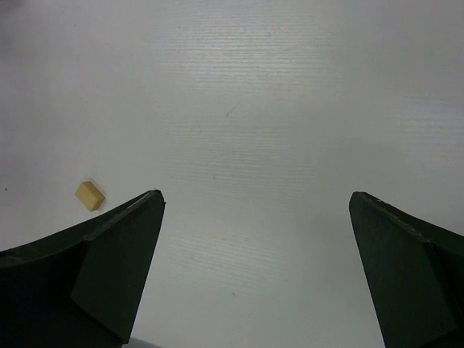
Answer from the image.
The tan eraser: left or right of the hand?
left
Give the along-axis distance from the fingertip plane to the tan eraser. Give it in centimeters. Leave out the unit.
13.2
